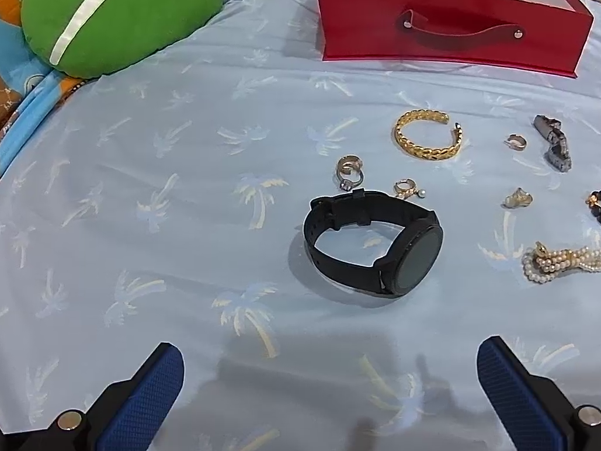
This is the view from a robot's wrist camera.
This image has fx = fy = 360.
I'm about to grab the black watch. How wide is it? [cm] Reply in plain English.
Answer:
Close to 8.2 centimeters.
If I'm looking through this camera, how far away is the green cushion? [cm] Reply in plain English.
Answer:
The depth is 43.6 centimeters.
What's nearer the camera in this picture, the gold cuff at (422, 114) or the black watch? Reply in plain English.
Answer:
Should be the black watch.
